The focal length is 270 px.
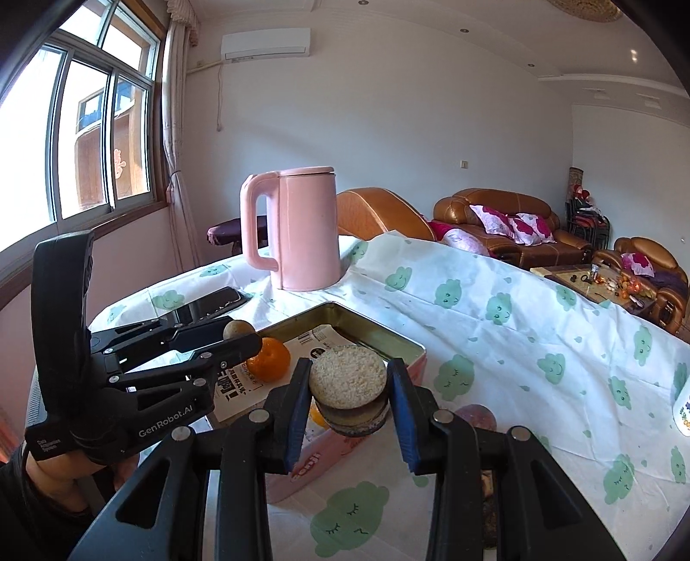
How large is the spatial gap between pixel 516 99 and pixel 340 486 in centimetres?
404.1

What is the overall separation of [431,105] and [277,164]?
170.2 centimetres

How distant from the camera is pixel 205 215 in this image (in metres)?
2.08

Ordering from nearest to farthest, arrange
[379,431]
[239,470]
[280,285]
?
[239,470]
[379,431]
[280,285]

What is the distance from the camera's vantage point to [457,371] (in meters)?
0.27

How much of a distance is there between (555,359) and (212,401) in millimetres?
388

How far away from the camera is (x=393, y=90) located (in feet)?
6.51

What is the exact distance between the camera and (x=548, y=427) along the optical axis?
18.6 cm

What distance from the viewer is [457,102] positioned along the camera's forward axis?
213.7cm

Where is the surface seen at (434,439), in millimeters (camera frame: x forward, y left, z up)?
(67, -25, -42)

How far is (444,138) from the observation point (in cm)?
230.5

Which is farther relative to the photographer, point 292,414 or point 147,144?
point 147,144

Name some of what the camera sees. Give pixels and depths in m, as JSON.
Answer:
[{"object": "cut fruit", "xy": [348, 382], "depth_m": 0.104}]

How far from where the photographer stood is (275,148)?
79.43 inches

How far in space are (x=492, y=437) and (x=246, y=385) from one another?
0.25m

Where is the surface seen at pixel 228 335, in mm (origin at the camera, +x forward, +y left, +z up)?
(180, 89, -28)

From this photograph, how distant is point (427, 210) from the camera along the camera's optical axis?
262.0 cm

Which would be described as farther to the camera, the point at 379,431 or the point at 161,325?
the point at 379,431
